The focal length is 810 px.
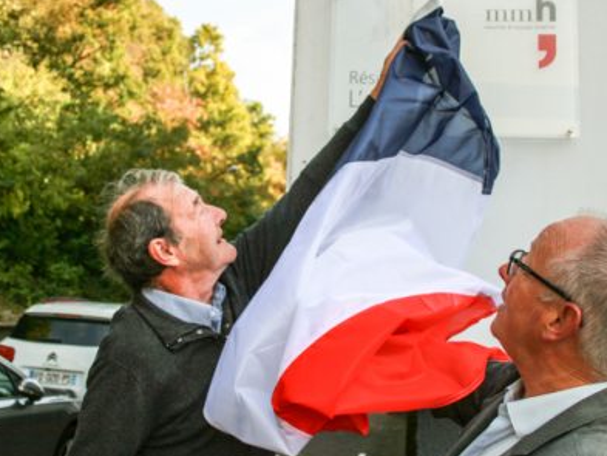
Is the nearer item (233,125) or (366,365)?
(366,365)

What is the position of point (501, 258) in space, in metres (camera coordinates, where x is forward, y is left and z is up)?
(3.50, -0.85, -0.13)

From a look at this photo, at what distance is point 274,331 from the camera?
2.19 m

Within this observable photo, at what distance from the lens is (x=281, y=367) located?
2094 millimetres

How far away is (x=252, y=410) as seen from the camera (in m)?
2.12

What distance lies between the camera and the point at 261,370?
2173 millimetres

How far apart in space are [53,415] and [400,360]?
5.92m

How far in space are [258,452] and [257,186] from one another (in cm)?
3219

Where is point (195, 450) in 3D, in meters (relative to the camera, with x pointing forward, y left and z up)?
(2.34, 0.31, -0.64)

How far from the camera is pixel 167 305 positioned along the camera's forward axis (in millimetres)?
2439

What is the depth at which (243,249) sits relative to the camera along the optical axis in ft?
8.96

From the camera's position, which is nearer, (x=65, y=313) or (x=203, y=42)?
(x=65, y=313)

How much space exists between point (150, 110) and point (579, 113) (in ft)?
103

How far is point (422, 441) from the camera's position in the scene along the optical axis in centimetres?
388

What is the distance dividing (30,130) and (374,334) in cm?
2246

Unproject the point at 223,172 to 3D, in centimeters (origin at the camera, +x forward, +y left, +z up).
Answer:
(3440, 341, 236)

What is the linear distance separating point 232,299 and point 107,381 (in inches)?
20.6

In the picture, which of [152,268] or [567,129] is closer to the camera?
[152,268]

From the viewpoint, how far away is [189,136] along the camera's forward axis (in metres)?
31.4

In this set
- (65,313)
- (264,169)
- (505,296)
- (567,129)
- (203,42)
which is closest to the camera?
(505,296)

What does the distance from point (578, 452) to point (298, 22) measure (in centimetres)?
261

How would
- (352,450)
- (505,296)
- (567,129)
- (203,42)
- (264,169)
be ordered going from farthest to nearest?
(203,42) → (264,169) → (352,450) → (567,129) → (505,296)

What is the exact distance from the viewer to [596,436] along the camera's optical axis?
1627 mm
